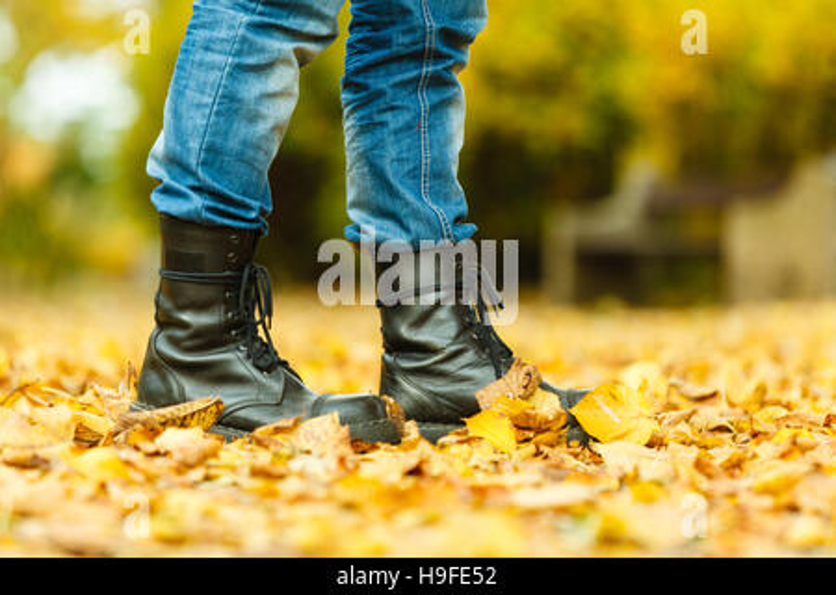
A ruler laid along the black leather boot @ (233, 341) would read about 1.0 ft.
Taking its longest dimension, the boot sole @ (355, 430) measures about 0.9 ft.
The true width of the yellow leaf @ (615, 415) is 0.2 ft.
